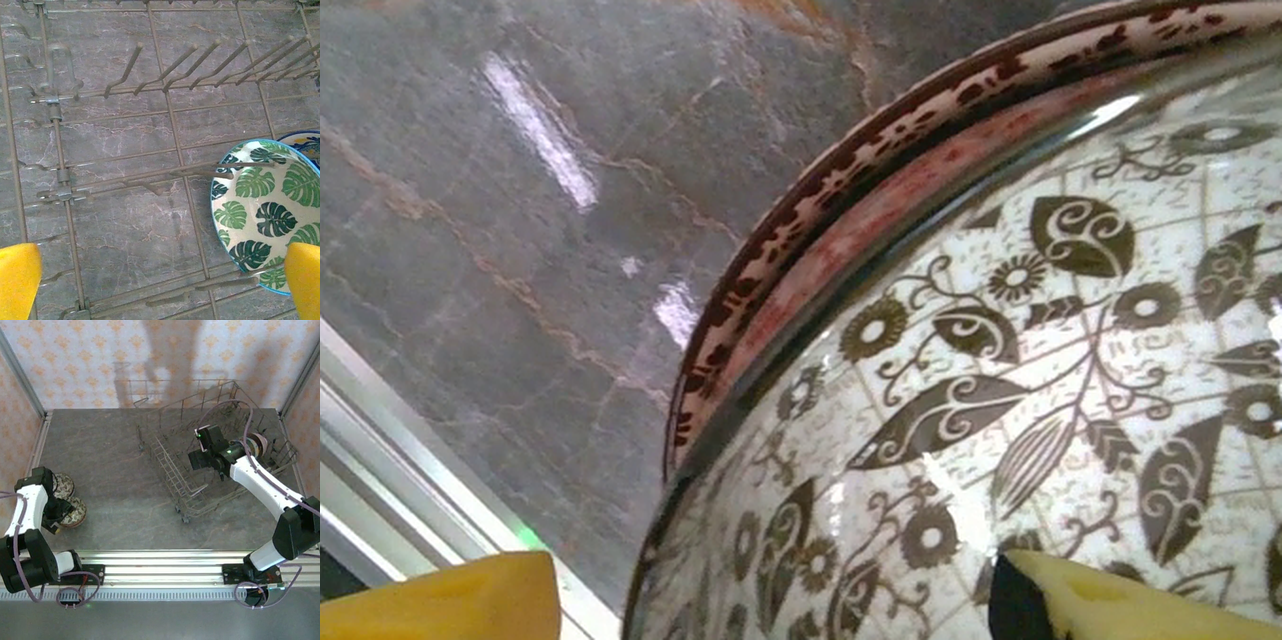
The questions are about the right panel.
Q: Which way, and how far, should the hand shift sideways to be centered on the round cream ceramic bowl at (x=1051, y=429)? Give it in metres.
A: Right by 0.042 m.
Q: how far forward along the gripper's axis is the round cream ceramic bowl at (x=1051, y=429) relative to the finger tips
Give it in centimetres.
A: 2.2 cm.
